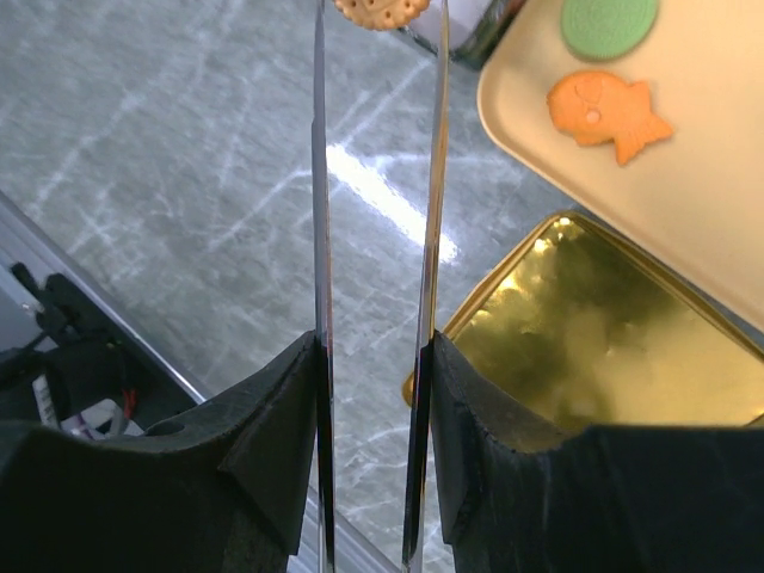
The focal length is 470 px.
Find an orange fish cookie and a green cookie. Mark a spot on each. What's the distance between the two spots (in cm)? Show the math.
Orange fish cookie: at (595, 106), depth ~ 24.1 cm
Green cookie: at (601, 29), depth ~ 23.8 cm
Gap across the image ~ 3.9 cm
Depth gap = 24.1 - 23.8 = 0.3 cm
Distance = sqrt(gap across the image**2 + depth gap**2) = sqrt(3.9**2 + 0.3**2) = 3.9 cm
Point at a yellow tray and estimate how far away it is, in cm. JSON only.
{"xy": [688, 199], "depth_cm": 25.0}
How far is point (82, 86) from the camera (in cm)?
38.9
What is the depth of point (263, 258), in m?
0.36
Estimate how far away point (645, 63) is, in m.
0.24
